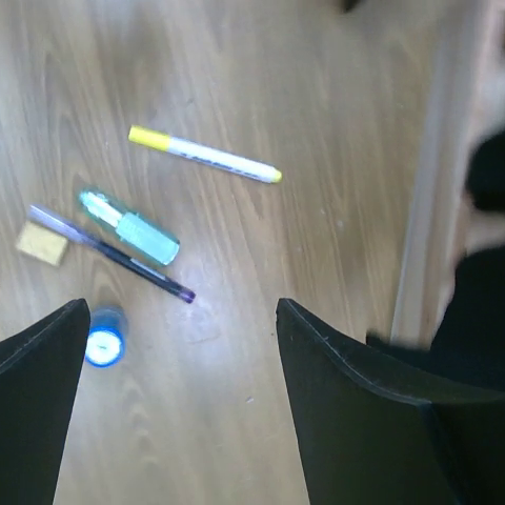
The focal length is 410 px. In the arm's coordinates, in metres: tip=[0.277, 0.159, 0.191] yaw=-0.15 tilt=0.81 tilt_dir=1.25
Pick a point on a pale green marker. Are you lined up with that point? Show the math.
Pale green marker: pixel (135, 228)
Spot straight below the gripper: (148, 263)
Error right in the image ≈ -0.010 m
Error up in the image ≈ 0.027 m
Image right, in the arm's axes = (cos(yaw), sin(yaw)) = (cos(-0.15), sin(-0.15)) = (0.989, -0.149)
Image up, in the arm's axes = (-sin(yaw), cos(yaw)) = (0.149, 0.989)
Move = error right × image right + error up × image up = -0.010 × (0.989, -0.149) + 0.027 × (0.149, 0.989) = (-0.006, 0.028) m
Goal = tip + move = (0.277, 0.159) + (-0.006, 0.028) = (0.271, 0.187) m
Length of the move = √((-0.006)² + 0.028²) = 0.029 m
Lined up (within 0.02 m)? 0.029 ≥ 0.02, so no
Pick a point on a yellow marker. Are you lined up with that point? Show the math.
Yellow marker: pixel (244, 167)
Spot straight below the gripper: (148, 263)
Error right in the image ≈ 0.077 m
Error up in the image ≈ 0.074 m
Image right, in the arm's axes = (cos(yaw), sin(yaw)) = (cos(-0.15), sin(-0.15)) = (0.989, -0.149)
Image up, in the arm's axes = (-sin(yaw), cos(yaw)) = (0.149, 0.989)
Move = error right × image right + error up × image up = 0.077 × (0.989, -0.149) + 0.074 × (0.149, 0.989) = (0.087, 0.062) m
Goal = tip + move = (0.277, 0.159) + (0.087, 0.062) = (0.364, 0.221) m
Length of the move = √(0.087² + 0.062²) = 0.107 m
Lined up (within 0.02 m)? 0.107 ≥ 0.02, so no
